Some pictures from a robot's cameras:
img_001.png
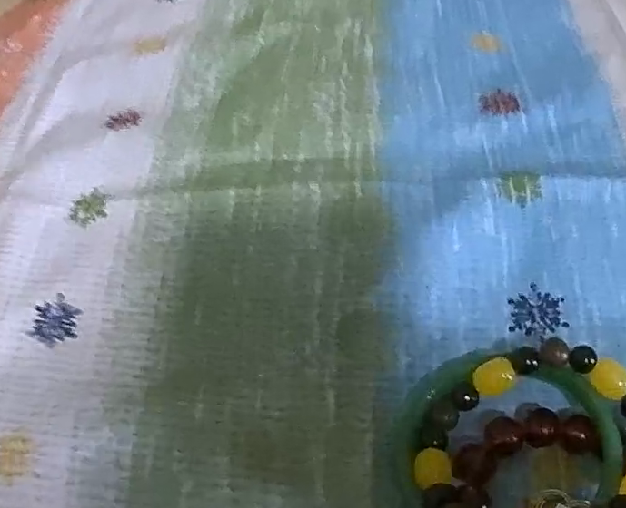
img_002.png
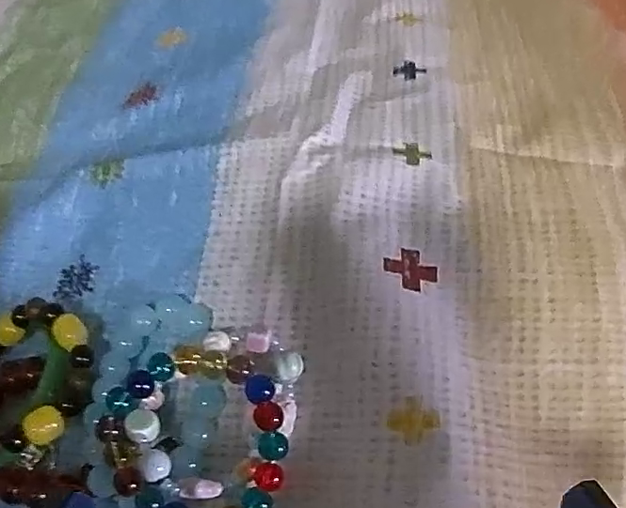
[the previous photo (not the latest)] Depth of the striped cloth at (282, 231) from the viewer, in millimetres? 225 millimetres
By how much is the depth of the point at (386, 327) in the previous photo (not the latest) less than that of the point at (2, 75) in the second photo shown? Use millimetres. 147 millimetres
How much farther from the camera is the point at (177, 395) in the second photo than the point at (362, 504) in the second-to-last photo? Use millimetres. 33 millimetres
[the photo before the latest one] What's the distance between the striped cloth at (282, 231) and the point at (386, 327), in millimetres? 59 millimetres
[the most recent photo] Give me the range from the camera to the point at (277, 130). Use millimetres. 262 millimetres
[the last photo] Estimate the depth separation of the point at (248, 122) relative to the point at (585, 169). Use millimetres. 41 millimetres
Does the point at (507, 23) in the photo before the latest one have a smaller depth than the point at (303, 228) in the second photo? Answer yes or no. no
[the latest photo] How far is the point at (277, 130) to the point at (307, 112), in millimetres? 17 millimetres
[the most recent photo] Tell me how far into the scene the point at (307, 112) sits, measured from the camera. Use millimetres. 266 millimetres
